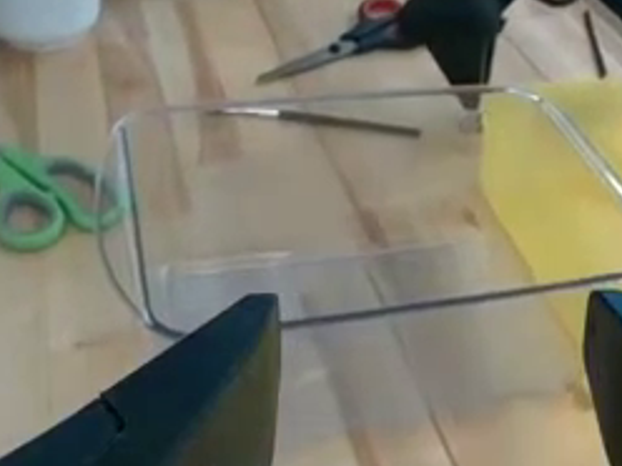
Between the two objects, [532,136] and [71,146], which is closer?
[532,136]

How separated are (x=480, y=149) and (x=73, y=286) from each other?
296 mm

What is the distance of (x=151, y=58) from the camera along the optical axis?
2.100 ft

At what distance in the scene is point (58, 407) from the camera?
39.9 centimetres

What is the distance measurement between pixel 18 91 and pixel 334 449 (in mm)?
358

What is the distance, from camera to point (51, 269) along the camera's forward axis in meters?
0.466

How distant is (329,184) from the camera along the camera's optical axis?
542 mm

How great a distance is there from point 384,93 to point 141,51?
7.66 inches

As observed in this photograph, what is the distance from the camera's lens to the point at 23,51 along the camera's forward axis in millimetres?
632

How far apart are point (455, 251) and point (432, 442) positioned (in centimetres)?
14.0

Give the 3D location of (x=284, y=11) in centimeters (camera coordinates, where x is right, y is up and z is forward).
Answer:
(-2.2, 19.7, 72.1)

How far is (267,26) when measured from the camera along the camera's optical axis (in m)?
0.698

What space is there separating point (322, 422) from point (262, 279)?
0.102 m

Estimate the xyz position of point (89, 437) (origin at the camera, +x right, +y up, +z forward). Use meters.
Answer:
(-0.018, -0.017, 0.070)

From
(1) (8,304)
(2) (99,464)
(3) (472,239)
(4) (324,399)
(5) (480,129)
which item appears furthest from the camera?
(5) (480,129)

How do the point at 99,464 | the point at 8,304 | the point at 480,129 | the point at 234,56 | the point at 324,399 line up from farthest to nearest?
the point at 234,56
the point at 480,129
the point at 8,304
the point at 324,399
the point at 99,464

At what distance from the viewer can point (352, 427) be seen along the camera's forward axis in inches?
15.85

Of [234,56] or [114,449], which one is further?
[234,56]

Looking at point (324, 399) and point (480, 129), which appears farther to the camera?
point (480, 129)

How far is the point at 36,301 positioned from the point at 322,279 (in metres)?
0.155

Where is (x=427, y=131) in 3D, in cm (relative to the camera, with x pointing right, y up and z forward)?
(8.7, 7.5, 59.7)

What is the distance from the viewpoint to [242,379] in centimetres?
8.7

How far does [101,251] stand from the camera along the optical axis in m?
0.478
